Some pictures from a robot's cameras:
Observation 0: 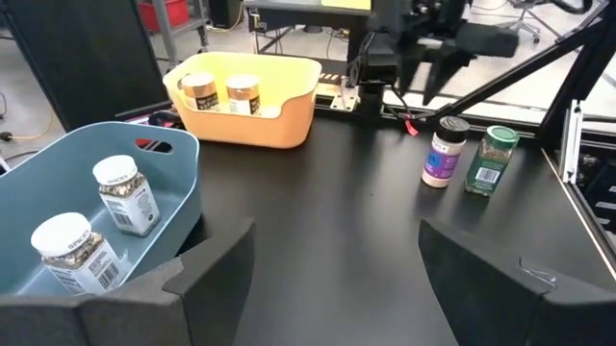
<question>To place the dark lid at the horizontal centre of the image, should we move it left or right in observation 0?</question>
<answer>left</answer>
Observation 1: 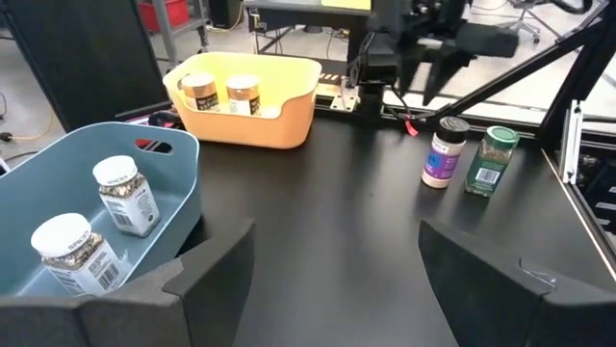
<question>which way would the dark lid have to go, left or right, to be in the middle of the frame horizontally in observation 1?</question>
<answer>left</answer>
